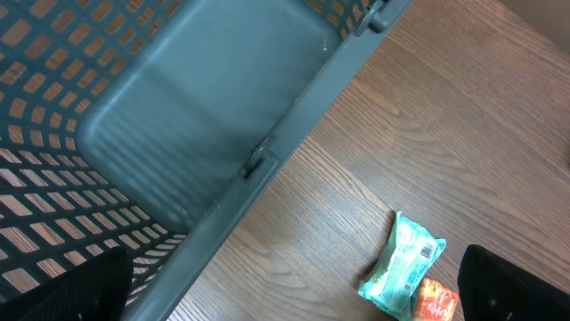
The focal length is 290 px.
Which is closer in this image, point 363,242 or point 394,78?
point 363,242

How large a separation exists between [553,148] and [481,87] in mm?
140

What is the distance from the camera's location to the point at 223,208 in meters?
0.138

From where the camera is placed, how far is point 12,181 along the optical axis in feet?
0.892

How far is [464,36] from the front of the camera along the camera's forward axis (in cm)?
45.6

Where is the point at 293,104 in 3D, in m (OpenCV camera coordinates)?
(0.004, -0.030, 0.152)

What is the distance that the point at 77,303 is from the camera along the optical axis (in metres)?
0.070

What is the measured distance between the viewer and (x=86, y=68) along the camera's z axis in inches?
13.52

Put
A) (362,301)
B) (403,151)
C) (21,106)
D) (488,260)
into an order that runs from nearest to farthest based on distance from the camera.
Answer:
(488,260)
(21,106)
(362,301)
(403,151)

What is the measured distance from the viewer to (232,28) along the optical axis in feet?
1.387

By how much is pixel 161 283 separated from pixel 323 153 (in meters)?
0.322

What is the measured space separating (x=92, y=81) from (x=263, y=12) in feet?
0.823

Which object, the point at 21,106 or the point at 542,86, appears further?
the point at 542,86

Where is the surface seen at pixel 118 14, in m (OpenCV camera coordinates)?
(-0.195, -0.171, 0.333)

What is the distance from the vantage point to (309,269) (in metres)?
0.405

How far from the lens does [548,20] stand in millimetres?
454

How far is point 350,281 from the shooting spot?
403mm

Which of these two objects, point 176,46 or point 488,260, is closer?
point 488,260

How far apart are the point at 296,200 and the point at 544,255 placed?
36.7 centimetres

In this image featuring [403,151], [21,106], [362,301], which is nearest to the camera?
[21,106]

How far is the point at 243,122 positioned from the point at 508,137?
0.400 m

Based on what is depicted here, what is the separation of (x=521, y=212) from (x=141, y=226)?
52.6 centimetres

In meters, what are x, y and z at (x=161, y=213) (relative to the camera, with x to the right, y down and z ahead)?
(-0.167, 0.069, 0.386)
